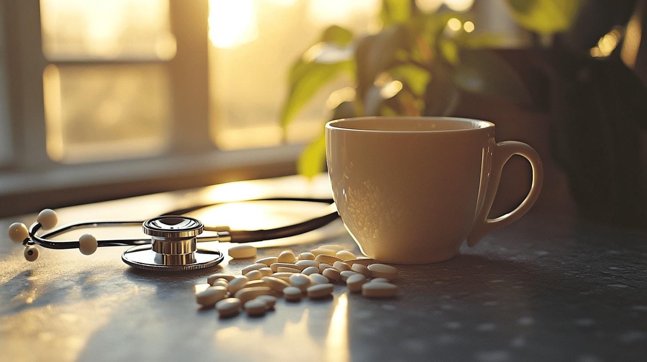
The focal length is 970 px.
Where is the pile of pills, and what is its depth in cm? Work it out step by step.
Pixel: (294, 280)
Endpoints: (195, 295), (395, 268)
Size in the image = √((395 − 195)² + (295 − 268)²) = 202 px
Physical size ≈ 9.8 cm
Distance from the camera = focal length × physical size ÷ size in the image = 970 × 9.8 ÷ 202 = 47.1 cm
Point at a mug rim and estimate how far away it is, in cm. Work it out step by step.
Pixel: (426, 118)
Endpoints: (325, 123), (493, 123)
Size in the image = 493 − 325 = 168 px
Physical size ≈ 8.9 cm
Distance from the camera = focal length × physical size ÷ size in the image = 970 × 8.9 ÷ 168 = 51.4 cm
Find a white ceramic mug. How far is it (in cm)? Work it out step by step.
Pixel: (421, 183)
Endpoints: (331, 181), (541, 186)
Size in the image = √((541 − 331)² + (186 − 181)²) = 210 px
Physical size ≈ 10.7 cm
Distance from the camera = focal length × physical size ÷ size in the image = 970 × 10.7 ÷ 210 = 49.4 cm
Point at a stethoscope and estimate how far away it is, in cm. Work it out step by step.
Pixel: (164, 236)
Endpoints: (11, 238), (337, 215)
Size in the image = √((337 − 11)² + (238 − 215)²) = 327 px
Physical size ≈ 17.2 cm
Distance from the camera = focal length × physical size ÷ size in the image = 970 × 17.2 ÷ 327 = 51.0 cm
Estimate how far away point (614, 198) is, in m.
0.603
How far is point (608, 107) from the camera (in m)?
0.605
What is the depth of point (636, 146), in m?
0.601
